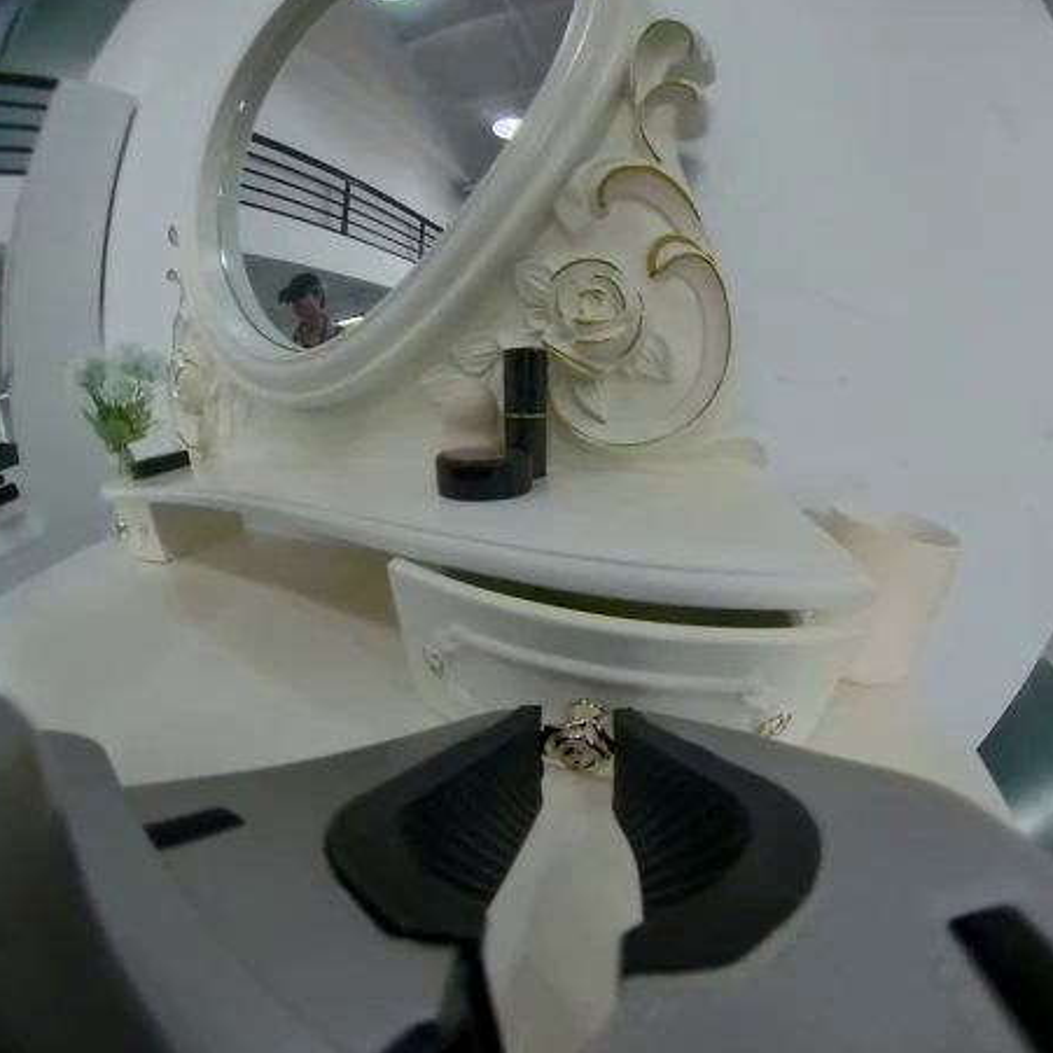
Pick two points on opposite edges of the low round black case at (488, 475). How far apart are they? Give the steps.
True size: about 4.8 cm
Endpoints: (435, 475), (531, 475)
Size in pixels = 531 - 435 = 96 px
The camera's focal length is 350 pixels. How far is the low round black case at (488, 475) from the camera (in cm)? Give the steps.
Distance = focal length * true size / size in pixels = 350 * 4.8 / 96 = 17.5 cm
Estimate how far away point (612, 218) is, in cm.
17.2
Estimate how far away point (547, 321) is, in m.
0.201
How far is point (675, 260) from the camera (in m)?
0.177
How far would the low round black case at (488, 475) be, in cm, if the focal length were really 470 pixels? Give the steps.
Distance = focal length * true size / size in pixels = 470 * 4.8 / 96 = 23.5 cm
